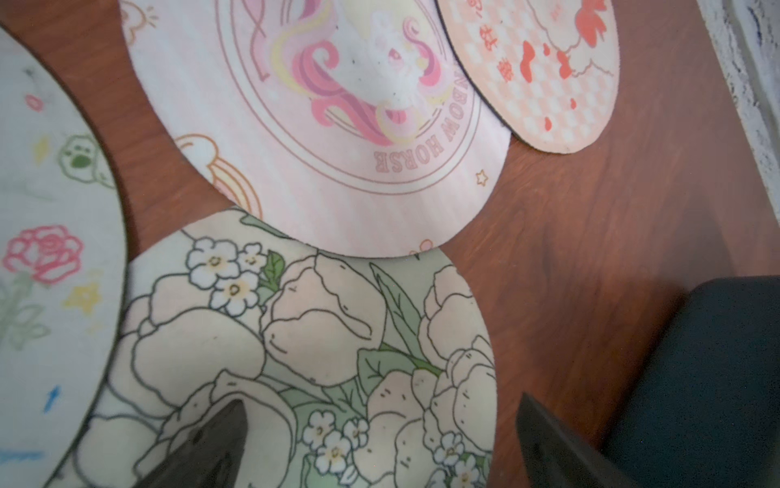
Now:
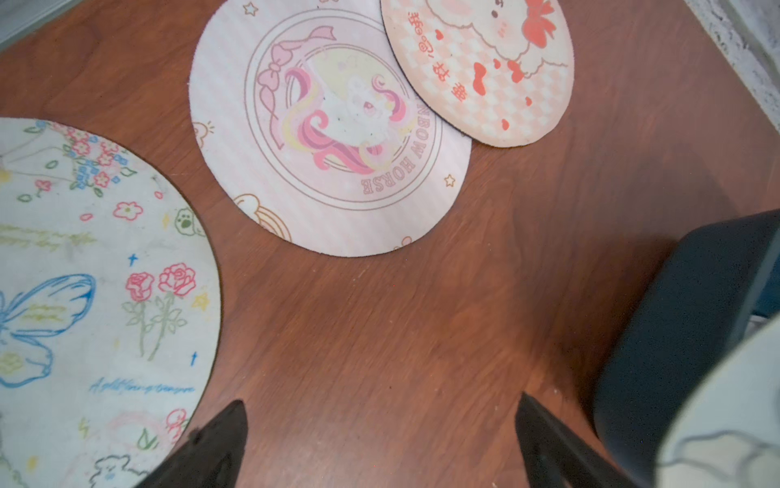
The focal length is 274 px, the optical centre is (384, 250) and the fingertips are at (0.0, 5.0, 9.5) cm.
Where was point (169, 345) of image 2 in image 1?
[6, 371]
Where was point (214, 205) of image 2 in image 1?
[140, 143]
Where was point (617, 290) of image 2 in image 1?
[632, 337]
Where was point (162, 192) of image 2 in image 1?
[42, 100]
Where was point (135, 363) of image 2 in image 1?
out of view
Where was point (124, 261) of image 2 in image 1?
out of view
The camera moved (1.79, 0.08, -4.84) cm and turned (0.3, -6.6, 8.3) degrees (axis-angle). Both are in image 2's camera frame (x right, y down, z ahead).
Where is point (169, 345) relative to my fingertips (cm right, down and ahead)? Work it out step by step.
Same point in image 1: (6, 371)
Lens distortion: small
With the camera's turn undone = (6, 371) rotated by (-0.3, 6.6, -8.3) degrees = (102, 401)
Disparity in x = 102 - 169 = -67 px
Pixels from centre = 102 - 384 = -282 px
Depth = (focal length * move right - pixels from centre * move ahead) / disparity = (274 * 1.79 - (-282) * (-4.84)) / (-67) = (490.46 - 1364.88) / (-67) = -874.42 / (-67) = 13.1 cm
Right of the camera: about -10.3 cm
Down from the camera: about 4.2 cm
Offset = (right, down, depth) - fingertips = (-10.3, 4.2, 13.1) - (0.0, 5.0, 9.5) = (-10.3, -0.8, 3.6) cm
Between the fingers? no
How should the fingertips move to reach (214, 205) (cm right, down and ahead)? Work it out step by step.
Same point in image 1: (140, 143)
Lens distortion: small
With the camera's turn undone = (140, 143) rotated by (-0.3, 6.6, -8.3) degrees = (181, 185)
Disparity in x = 181 - 214 = -33 px
Pixels from centre = 181 - 384 = -203 px
Depth = (focal length * move right - pixels from centre * move ahead) / disparity = (274 * 1.79 - (-203) * (-4.84)) / (-33) = (490.46 - 982.52) / (-33) = -492.06 / (-33) = 14.9 cm
Right of the camera: about -9.2 cm
Down from the camera: about -2.3 cm
Offset = (right, down, depth) - fingertips = (-9.2, -2.3, 14.9) - (0.0, 5.0, 9.5) = (-9.2, -7.3, 5.4) cm
Between the fingers? no
